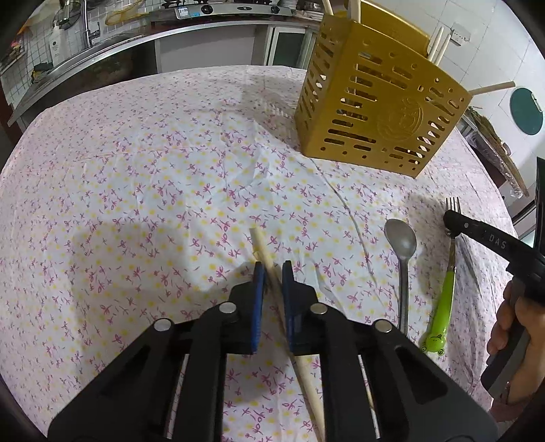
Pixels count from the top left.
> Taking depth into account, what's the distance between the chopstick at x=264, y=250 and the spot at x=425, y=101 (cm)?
18.2 centimeters.
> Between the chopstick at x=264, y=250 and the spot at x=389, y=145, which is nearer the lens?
The chopstick at x=264, y=250.
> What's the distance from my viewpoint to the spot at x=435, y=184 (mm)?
214 millimeters.
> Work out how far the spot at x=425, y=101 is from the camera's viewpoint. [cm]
12.4 centimeters.
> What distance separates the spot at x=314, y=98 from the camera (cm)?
15.7 centimeters.
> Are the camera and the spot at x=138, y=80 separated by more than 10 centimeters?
Yes.
